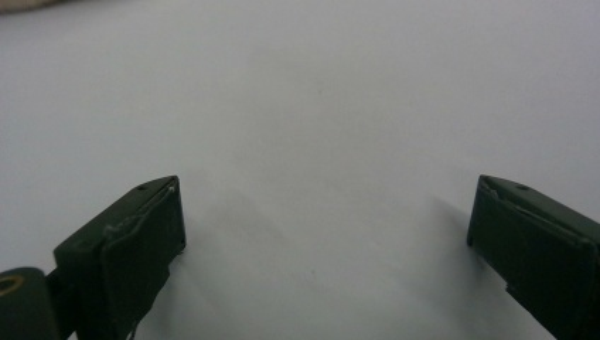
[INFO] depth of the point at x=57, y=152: 4.7 inches.
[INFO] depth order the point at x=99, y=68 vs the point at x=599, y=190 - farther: The point at x=99, y=68.
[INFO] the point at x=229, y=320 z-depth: 3.6 inches.
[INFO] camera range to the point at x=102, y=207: 4.3 inches.
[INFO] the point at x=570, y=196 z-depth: 4.2 inches.
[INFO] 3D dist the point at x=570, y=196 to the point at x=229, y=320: 4.8 inches.
